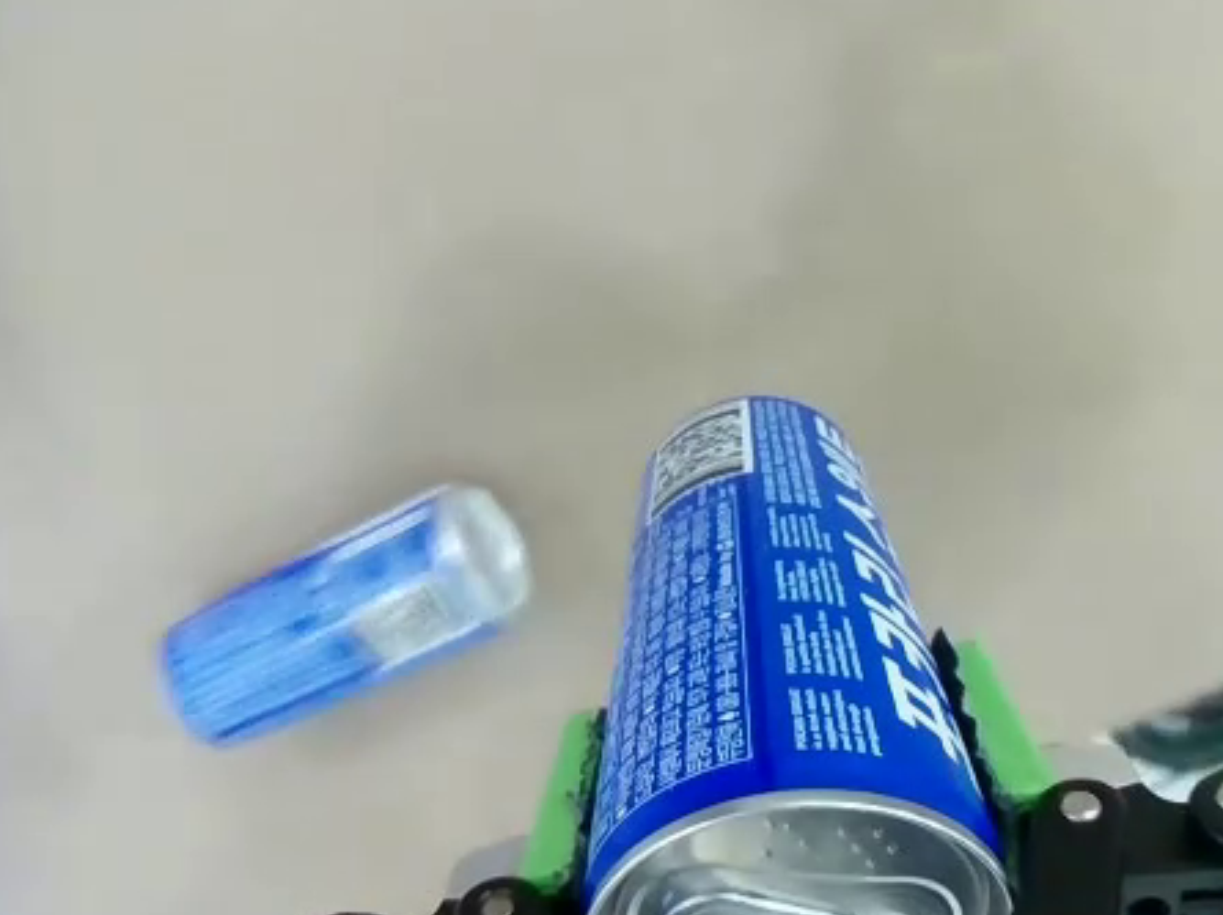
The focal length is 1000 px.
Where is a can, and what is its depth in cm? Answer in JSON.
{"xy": [795, 875], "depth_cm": 9.9}
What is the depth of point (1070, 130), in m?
0.30
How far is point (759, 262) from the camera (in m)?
0.32
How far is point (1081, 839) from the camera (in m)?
0.10
